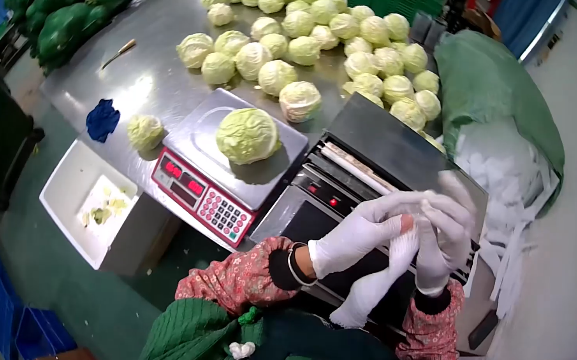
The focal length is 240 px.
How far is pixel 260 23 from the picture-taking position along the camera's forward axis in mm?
764

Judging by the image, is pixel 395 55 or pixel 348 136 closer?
pixel 348 136

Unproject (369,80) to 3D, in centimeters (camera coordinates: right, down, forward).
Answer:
(26.3, -32.3, 69.4)

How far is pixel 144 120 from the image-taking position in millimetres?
559

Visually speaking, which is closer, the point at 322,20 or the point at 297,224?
the point at 297,224

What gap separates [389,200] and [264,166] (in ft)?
1.052

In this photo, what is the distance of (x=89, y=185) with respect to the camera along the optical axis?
106.3 centimetres

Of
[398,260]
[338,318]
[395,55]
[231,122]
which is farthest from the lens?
[395,55]

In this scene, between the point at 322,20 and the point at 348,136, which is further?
the point at 322,20

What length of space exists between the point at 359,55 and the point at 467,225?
0.717 meters

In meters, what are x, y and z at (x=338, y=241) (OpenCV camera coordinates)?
(0.057, 0.070, 0.260)

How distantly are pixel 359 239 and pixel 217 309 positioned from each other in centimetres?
19.9

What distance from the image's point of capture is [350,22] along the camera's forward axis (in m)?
0.720

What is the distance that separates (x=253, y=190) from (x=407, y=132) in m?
0.408

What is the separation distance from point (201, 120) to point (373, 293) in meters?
0.533

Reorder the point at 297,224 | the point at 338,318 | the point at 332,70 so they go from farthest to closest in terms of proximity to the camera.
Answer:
the point at 332,70 > the point at 297,224 > the point at 338,318

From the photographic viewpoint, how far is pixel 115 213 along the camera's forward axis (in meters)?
0.962

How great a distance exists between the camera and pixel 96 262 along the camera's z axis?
62.0cm

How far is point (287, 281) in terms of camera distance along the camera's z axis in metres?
0.316

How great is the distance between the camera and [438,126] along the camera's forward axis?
2.545 feet

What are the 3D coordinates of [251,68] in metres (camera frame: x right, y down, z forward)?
(-0.114, -0.354, 0.691)

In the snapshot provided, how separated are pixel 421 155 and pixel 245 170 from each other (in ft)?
1.406

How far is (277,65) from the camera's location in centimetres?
65.7
